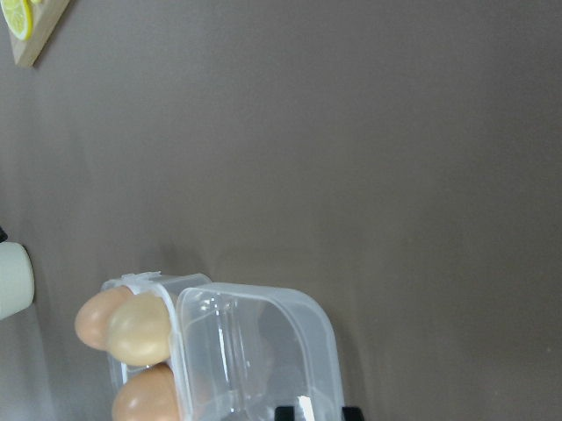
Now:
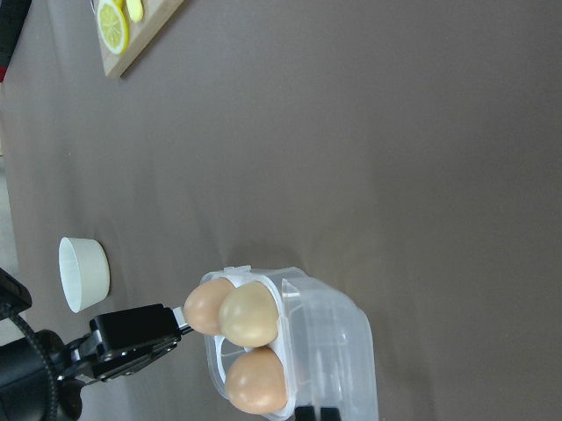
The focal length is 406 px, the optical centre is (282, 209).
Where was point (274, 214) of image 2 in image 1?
[178, 215]
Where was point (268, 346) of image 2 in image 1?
[165, 362]
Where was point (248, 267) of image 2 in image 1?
[153, 274]
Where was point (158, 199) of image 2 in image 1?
[73, 199]
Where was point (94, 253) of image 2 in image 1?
[17, 257]
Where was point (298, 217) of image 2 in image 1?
[200, 218]
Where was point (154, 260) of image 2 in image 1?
[73, 264]
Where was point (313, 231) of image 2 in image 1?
[214, 233]
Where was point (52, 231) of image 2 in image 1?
out of view
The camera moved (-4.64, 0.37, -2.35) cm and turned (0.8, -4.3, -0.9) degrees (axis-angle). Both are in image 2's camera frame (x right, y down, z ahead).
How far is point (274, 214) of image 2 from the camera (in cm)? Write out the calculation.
Same point in image 1: (178, 215)
Lens distortion: small
With the camera's turn undone = (178, 215) rotated by (-0.8, 4.3, 0.9) degrees = (210, 219)
Disparity in x = 210 − 274 = -64 px
Pixels from centre = 210 − 282 = -72 px
Depth = (focal length × move right − pixels from centre × move ahead) / disparity = (406 × (-4.64) − (-72) × (-2.35)) / (-64) = (-1883.84 − 169.2) / (-64) = -2053.04 / (-64) = 32.1 cm
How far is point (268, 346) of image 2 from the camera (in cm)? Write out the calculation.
Same point in image 1: (165, 362)
Lens distortion: small
With the camera's turn undone = (165, 362) rotated by (-0.8, 4.3, 0.9) degrees = (194, 364)
Disparity in x = 194 − 268 = -74 px
Pixels from centre = 194 − 282 = -88 px
Depth = (focal length × move right − pixels from centre × move ahead) / disparity = (406 × (-4.64) − (-88) × (-2.35)) / (-74) = (-1883.84 − 206.8) / (-74) = -2090.64 / (-74) = 28.3 cm
